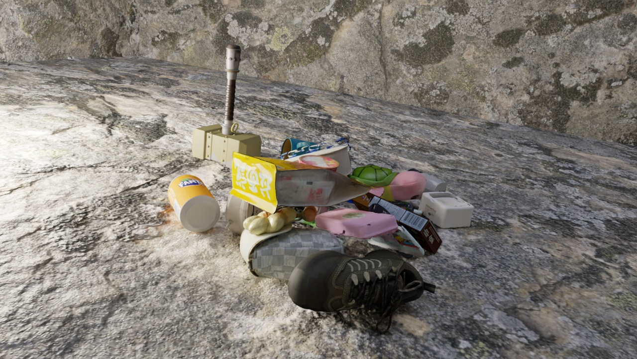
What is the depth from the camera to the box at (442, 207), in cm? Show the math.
Edges: (418, 208), (474, 208)
Physical span across the view ≈ 13.7 cm
Span in pixels = 474 - 418 = 56 px
Focal length ≈ 460 px
Depth = focal length * physical span / span in pixels = 460 * 13.7 / 56 = 112.5 cm
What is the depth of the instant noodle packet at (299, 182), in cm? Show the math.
Edges: (232, 171), (367, 192)
Physical span across the view ≈ 24.8 cm
Span in pixels = sqrt((367 - 232)^2 + (192 - 171)^2) = 137 px
Depth = focal length * physical span / span in pixels = 460 * 24.8 / 137 = 83.3 cm
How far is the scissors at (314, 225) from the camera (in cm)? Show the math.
Edges: (298, 220), (344, 243)
Physical span across the view ≈ 11.0 cm
Span in pixels = sqrt((344 - 298)^2 + (243 - 220)^2) = 51 px
Depth = focal length * physical span / span in pixels = 460 * 11.0 / 51 = 99.2 cm
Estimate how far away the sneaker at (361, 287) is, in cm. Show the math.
Edges: (311, 254), (434, 292)
Physical span across the view ≈ 19.1 cm
Span in pixels = sqrt((434 - 311)^2 + (292 - 254)^2) = 129 px
Depth = focal length * physical span / span in pixels = 460 * 19.1 / 129 = 68.1 cm
